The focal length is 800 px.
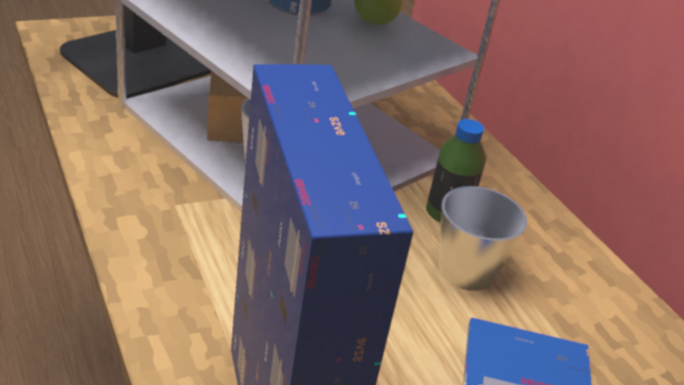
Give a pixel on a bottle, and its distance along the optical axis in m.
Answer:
(457, 164), 0.896 m

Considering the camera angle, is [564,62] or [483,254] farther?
[564,62]

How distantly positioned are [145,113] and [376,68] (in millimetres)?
325

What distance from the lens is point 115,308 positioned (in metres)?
0.769

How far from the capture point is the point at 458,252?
0.825m

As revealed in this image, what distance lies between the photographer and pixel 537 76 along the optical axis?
1.231 m

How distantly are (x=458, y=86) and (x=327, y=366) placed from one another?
1006mm

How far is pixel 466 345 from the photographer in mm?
788

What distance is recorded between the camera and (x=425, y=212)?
959 mm

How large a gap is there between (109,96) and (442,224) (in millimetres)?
506

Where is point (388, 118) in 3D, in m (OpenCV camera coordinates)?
(0.065, -0.103, 1.106)

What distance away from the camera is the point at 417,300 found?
0.835 metres

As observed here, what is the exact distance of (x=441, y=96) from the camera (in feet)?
3.934

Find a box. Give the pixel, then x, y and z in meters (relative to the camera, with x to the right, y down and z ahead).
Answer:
(312, 253), at (-0.016, 0.033, 0.431)

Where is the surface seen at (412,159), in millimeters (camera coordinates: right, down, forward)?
(92, -43, 1030)

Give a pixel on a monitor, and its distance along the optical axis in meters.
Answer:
(92,51), 1.140 meters

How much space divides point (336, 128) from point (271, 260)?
0.100 m

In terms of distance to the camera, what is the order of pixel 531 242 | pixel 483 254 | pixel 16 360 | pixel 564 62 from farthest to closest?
1. pixel 16 360
2. pixel 564 62
3. pixel 531 242
4. pixel 483 254

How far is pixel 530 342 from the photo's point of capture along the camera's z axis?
79.3cm

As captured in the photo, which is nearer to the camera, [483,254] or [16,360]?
[483,254]

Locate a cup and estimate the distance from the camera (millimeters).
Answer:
(473, 252), 814 millimeters
